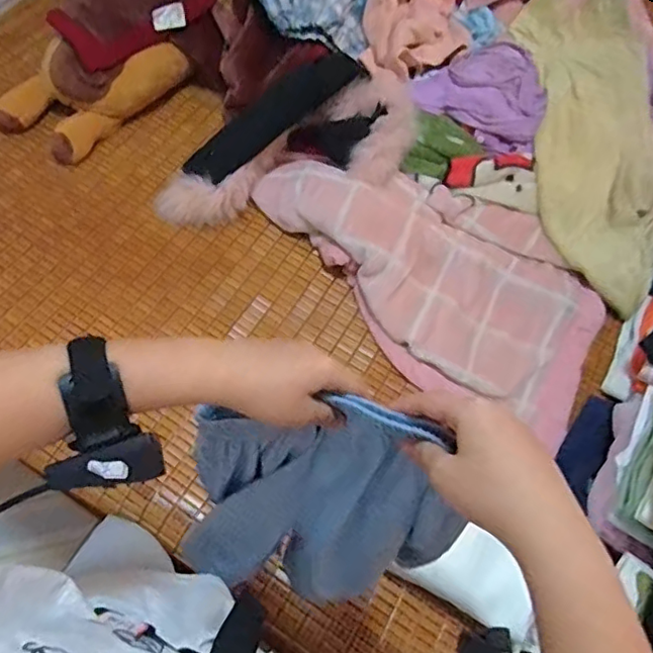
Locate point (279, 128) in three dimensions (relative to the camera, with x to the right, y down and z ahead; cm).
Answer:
(-8.7, -36.0, 103.9)

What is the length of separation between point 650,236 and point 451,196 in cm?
38.2

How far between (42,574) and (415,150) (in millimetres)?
963

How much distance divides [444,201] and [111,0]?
795mm

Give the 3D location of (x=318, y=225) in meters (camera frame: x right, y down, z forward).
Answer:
(-0.016, -0.182, 1.046)

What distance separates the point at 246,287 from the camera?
101.0 cm

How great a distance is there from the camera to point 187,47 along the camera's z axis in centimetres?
116.7

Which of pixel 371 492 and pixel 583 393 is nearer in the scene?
pixel 371 492

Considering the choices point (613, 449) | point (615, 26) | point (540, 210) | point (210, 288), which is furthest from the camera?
point (615, 26)

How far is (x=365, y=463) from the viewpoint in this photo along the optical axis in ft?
1.502

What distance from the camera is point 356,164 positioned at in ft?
3.397

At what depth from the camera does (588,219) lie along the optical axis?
1125 millimetres

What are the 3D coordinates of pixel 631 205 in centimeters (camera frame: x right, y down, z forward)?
(57.3, -23.2, 116.3)

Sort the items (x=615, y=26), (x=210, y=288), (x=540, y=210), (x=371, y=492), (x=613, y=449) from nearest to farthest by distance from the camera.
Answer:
(x=371, y=492)
(x=613, y=449)
(x=210, y=288)
(x=540, y=210)
(x=615, y=26)

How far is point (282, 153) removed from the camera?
1.067 metres

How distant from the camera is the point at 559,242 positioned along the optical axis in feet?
3.594

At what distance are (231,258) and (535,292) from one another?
0.535 metres

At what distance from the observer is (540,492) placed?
1.082 feet

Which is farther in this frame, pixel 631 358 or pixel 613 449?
pixel 631 358

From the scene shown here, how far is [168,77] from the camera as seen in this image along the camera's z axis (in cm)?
116.5

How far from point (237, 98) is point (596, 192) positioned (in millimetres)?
737

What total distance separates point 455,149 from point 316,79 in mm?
295

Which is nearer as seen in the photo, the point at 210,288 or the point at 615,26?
the point at 210,288
